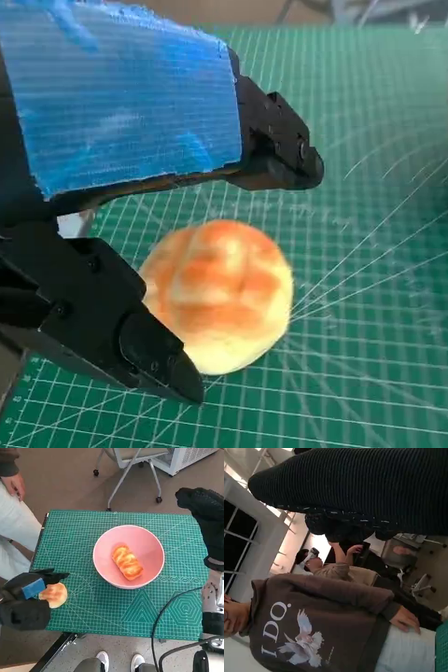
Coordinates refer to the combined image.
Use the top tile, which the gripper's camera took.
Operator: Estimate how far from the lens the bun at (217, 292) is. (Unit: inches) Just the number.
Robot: 6
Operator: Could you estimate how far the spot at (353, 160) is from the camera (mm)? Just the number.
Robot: 261
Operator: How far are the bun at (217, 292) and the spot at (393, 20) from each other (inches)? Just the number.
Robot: 46
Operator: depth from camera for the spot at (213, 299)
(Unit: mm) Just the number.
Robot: 154
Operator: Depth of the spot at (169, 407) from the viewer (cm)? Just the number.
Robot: 17
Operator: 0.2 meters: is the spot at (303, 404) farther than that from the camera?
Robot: No.
